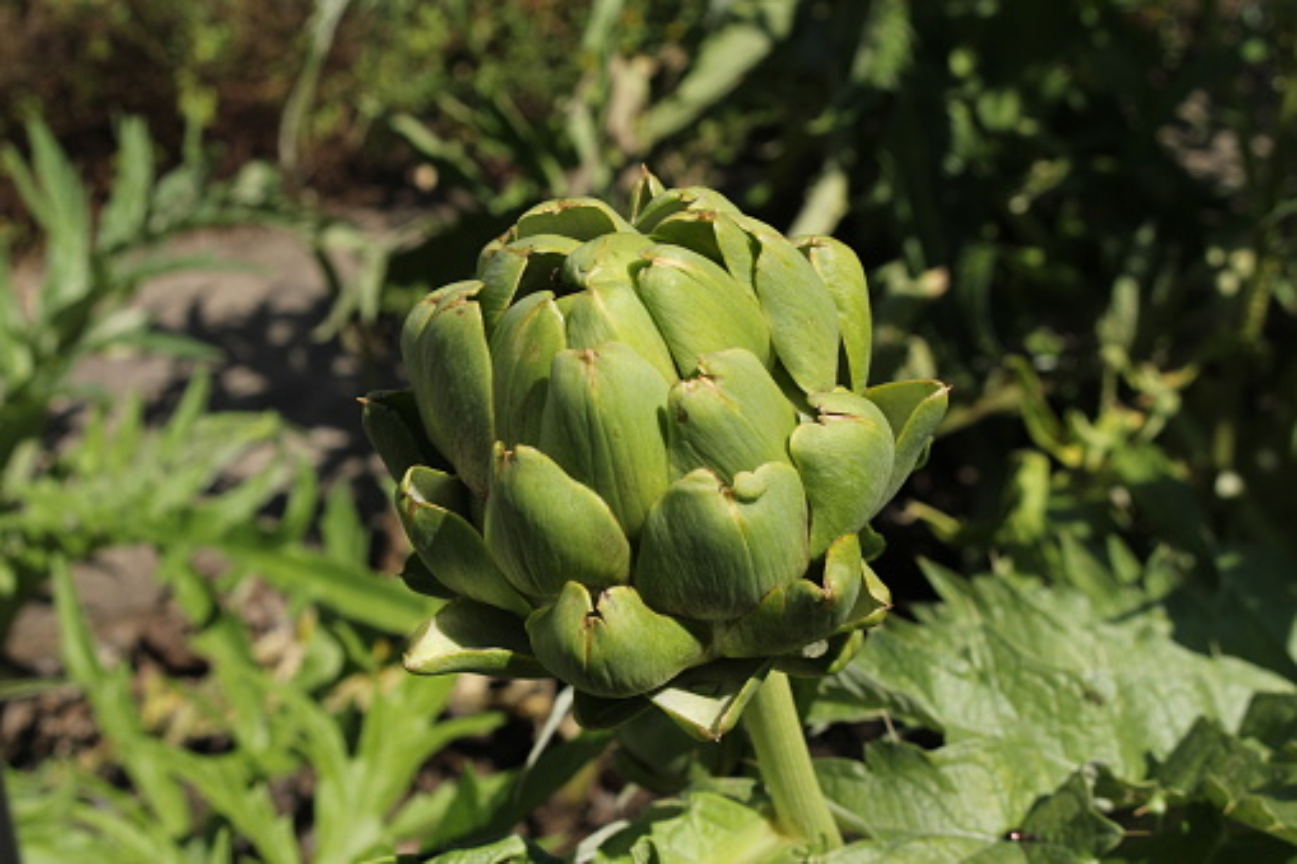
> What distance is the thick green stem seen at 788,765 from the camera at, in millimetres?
about 423 mm
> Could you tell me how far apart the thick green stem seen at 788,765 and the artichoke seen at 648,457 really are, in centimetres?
about 9.0 cm
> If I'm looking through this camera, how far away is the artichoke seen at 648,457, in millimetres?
about 365 mm
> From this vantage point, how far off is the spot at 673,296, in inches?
about 14.4 in
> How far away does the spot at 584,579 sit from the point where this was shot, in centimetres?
about 37.1 cm
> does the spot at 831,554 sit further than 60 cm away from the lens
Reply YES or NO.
NO
